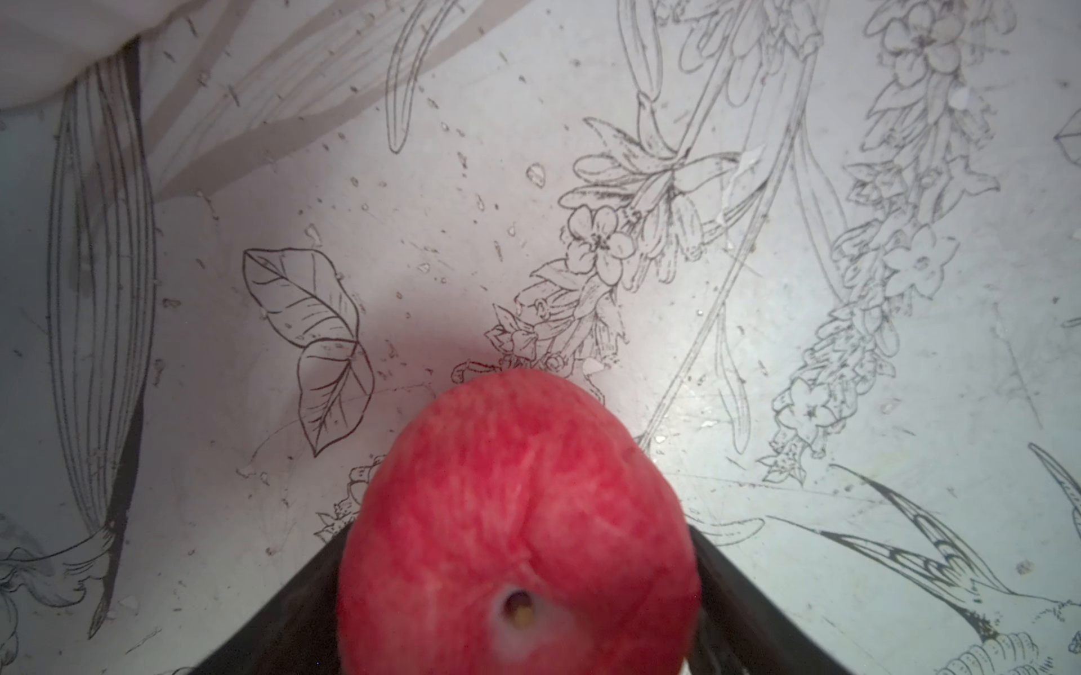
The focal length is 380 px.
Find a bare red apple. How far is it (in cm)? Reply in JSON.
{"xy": [514, 513], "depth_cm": 6.0}
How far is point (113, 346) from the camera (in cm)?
12.4
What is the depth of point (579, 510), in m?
0.061
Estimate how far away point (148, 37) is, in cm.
10.9
